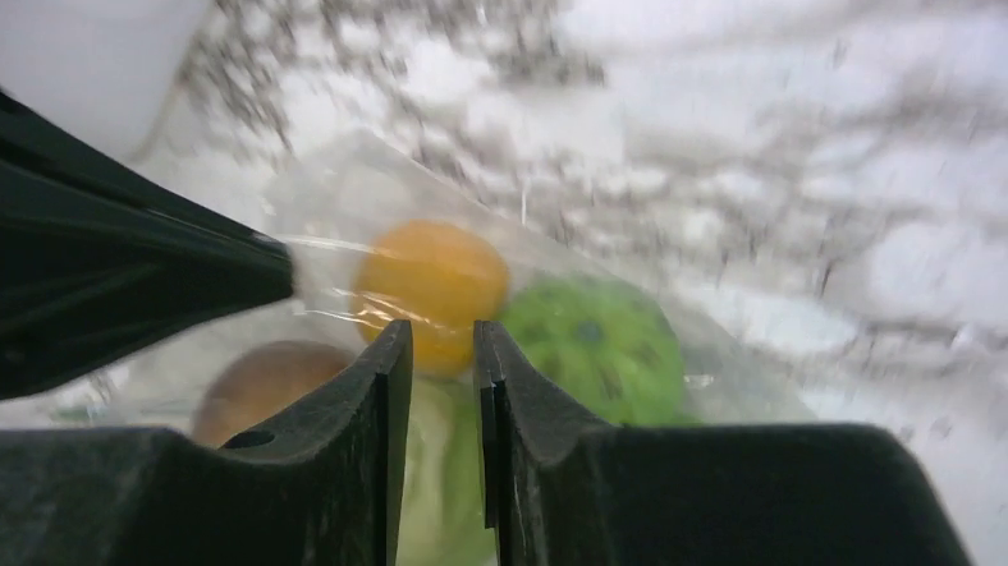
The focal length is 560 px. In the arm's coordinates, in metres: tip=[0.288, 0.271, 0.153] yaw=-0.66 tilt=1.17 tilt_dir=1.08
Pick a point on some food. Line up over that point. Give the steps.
Food: pixel (587, 326)
Where the gripper would land: (554, 366)
Gap right in the picture ≈ 0.029 m
Gap up in the picture ≈ 0.006 m
Picture right, in the arm's axes = (cos(yaw), sin(yaw)) = (cos(-0.66), sin(-0.66)) = (0.790, -0.613)
Picture up, in the arm's axes = (-sin(yaw), cos(yaw)) = (0.613, 0.790)
Move = gap right × picture right + gap up × picture up = 0.029 × (0.790, -0.613) + 0.006 × (0.613, 0.790) = (0.027, -0.013) m
Target = tip + move = (0.288, 0.271) + (0.027, -0.013) = (0.315, 0.258) m
Distance to move = √(0.027² + (-0.013)²) = 0.030 m
Lined up to begin with (within 0.02 m)? 0.030 ≥ 0.02, so no
